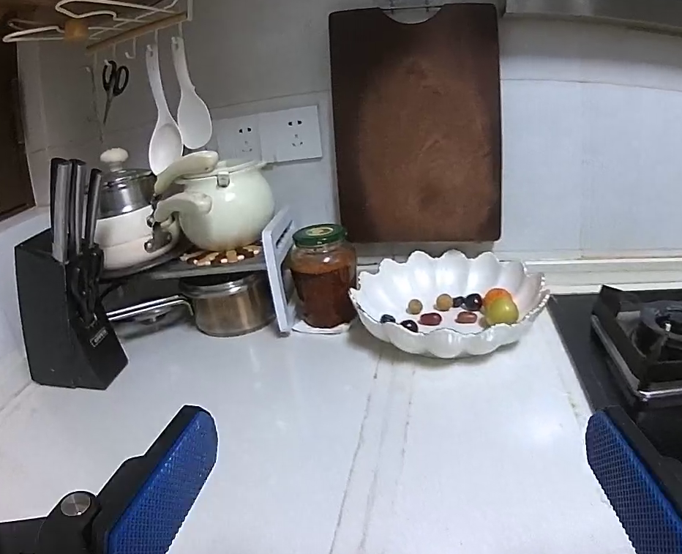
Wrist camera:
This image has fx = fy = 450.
At which pixel can you see a stove, and how far away, in m?
(677, 342), 0.432 metres
Which is the more faraway one, point (619, 85) or point (187, 472)?
point (619, 85)
Assess if the white countertop located at (274, 427) is at a larger distance from the camera than point (557, 162). Yes or no?
No.
Distance of point (316, 445) from the lens (m)? Leave out the unit.
0.453
Give a pixel on any fruits, and its distance along the optical axis in m.
(456, 309), 0.684 metres
